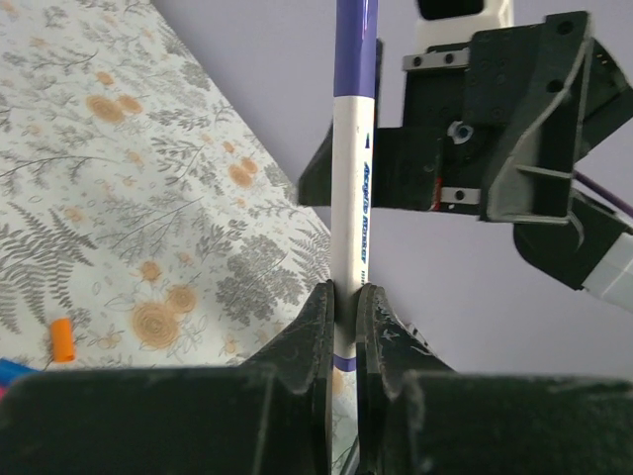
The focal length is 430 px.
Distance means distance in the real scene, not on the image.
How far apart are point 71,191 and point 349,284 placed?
36.8 centimetres

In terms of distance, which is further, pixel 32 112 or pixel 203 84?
pixel 203 84

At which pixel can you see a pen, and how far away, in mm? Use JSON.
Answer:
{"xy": [352, 188], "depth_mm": 129}

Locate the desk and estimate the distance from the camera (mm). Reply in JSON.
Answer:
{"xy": [54, 198], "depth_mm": 395}

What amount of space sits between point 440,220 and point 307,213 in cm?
21.3

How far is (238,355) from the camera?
0.437 metres

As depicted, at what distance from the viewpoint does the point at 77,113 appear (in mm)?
470

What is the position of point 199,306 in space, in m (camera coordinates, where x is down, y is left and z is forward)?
(0.069, 0.115, 0.437)

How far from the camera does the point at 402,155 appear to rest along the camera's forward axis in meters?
0.251

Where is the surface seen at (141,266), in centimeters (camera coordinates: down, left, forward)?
(2.8, 16.2, 41.6)

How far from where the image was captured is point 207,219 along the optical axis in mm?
519

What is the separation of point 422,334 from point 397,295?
0.085 m

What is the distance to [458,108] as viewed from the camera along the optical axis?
24.4 cm

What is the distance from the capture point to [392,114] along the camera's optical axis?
63.5 centimetres

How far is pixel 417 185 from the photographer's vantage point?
0.807ft

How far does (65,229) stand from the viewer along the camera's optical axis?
15.16 inches

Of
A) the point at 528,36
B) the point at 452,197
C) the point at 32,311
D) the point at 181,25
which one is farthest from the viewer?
the point at 181,25

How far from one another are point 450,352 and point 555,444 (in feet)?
2.455

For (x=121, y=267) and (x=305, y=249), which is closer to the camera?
(x=121, y=267)
